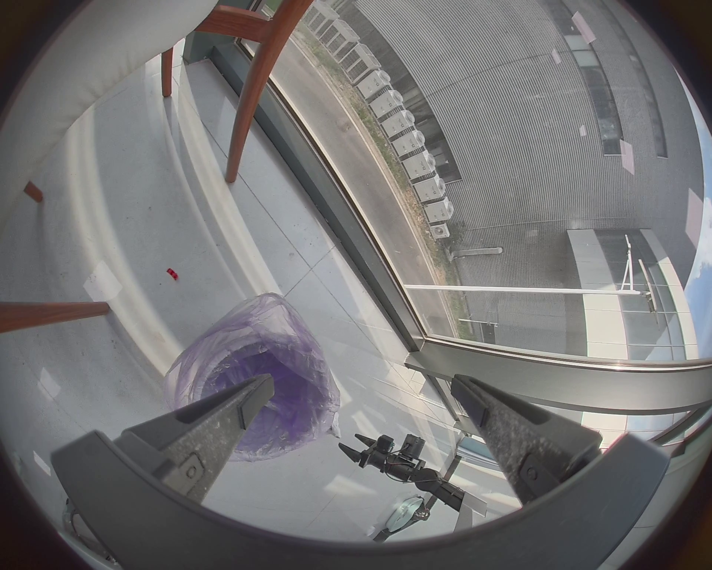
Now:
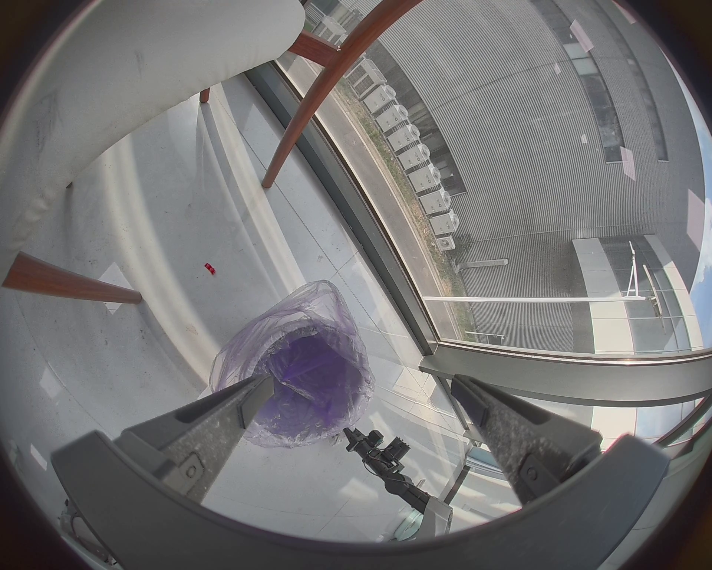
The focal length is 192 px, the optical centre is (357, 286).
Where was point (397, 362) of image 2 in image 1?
[381, 357]
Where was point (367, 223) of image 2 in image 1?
[344, 215]
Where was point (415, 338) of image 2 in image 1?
[399, 333]
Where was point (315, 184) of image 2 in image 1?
[286, 175]
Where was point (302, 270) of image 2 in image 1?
[270, 269]
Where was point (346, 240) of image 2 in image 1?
[321, 235]
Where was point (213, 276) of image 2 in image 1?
[175, 282]
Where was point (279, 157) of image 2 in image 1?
[236, 148]
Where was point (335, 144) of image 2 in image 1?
[307, 130]
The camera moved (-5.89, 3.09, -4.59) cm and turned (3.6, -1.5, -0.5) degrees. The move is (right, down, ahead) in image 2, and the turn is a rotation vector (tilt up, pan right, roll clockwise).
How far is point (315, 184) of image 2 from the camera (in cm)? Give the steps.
Match in image 1: (286, 175)
Lens distortion: too large to triangulate
Depth ≈ 57.0 cm
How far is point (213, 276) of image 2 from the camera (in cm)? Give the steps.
Match in image 1: (175, 282)
Lens distortion: too large to triangulate
Depth ≈ 39.3 cm
